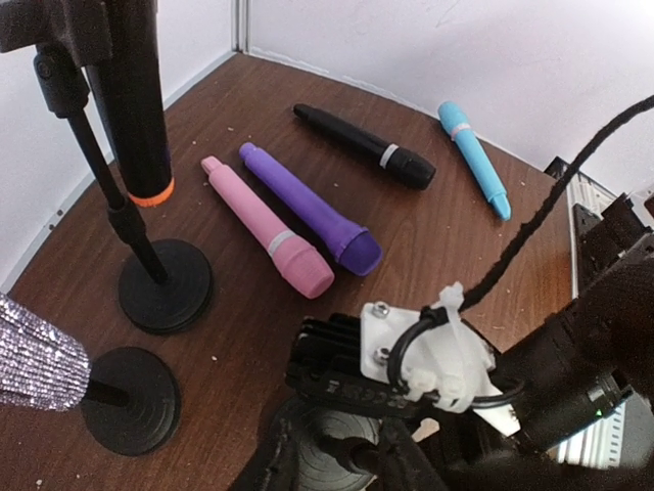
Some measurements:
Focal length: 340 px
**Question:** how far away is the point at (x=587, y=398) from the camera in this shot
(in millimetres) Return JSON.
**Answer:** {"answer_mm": 105}

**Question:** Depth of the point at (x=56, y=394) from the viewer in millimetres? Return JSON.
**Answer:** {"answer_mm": 95}

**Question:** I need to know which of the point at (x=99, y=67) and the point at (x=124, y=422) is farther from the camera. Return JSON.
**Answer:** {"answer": "point at (x=124, y=422)"}

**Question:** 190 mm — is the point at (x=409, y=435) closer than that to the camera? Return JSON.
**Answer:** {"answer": true}

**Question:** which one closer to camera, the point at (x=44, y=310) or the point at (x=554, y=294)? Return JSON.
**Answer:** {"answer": "point at (x=44, y=310)"}

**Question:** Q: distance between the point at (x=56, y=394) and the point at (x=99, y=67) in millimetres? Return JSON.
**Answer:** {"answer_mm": 131}

